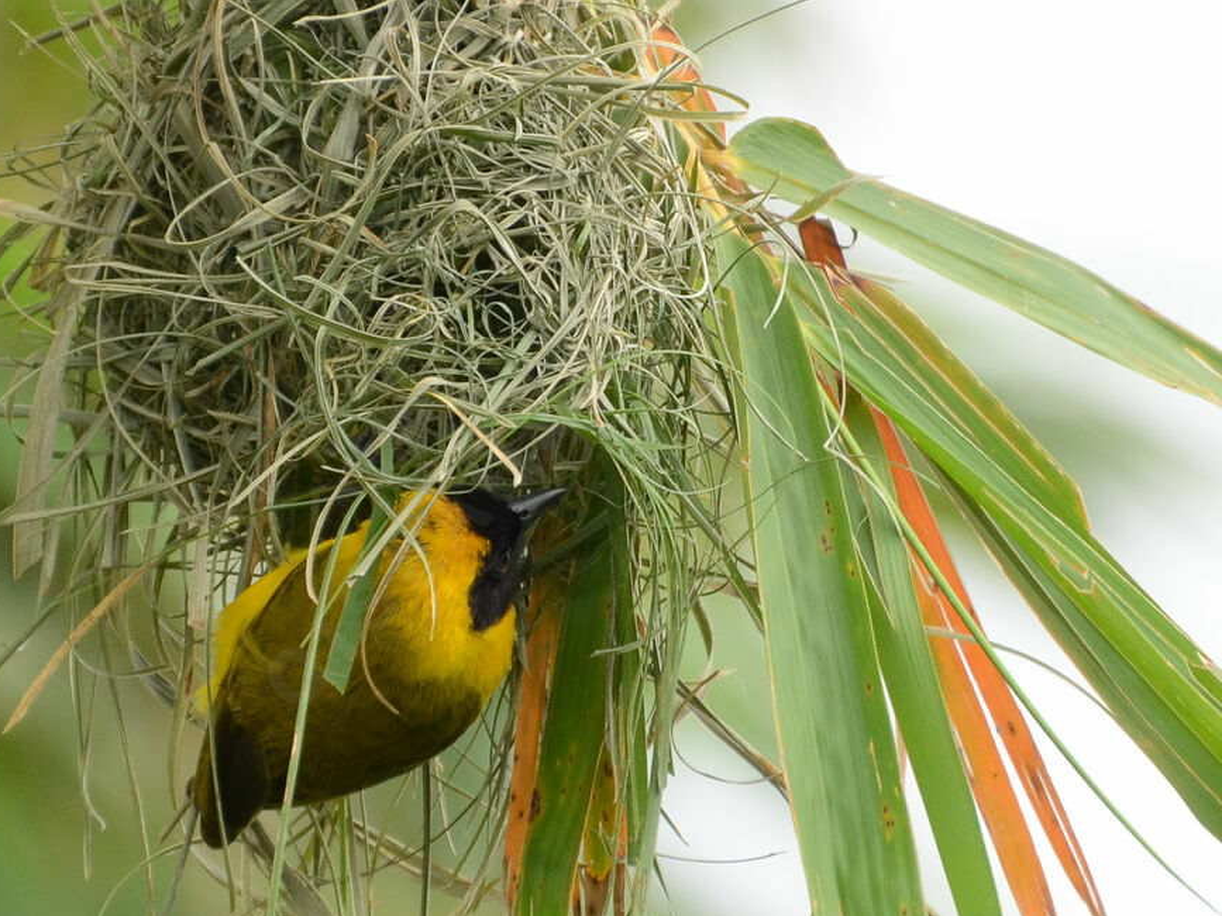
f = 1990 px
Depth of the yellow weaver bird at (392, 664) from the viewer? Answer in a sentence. Seen from the camera, the yellow weaver bird at (392, 664) lies at a depth of 50.1 centimeters.
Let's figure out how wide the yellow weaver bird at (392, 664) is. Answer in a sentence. The real-world width of the yellow weaver bird at (392, 664) is close to 6.1 centimeters.
